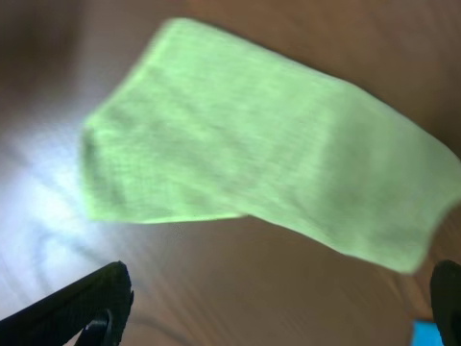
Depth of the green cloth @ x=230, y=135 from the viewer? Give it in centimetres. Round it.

~28 centimetres.

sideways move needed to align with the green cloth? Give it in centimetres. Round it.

4 centimetres to the left.

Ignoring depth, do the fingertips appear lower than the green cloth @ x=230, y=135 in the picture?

Yes.

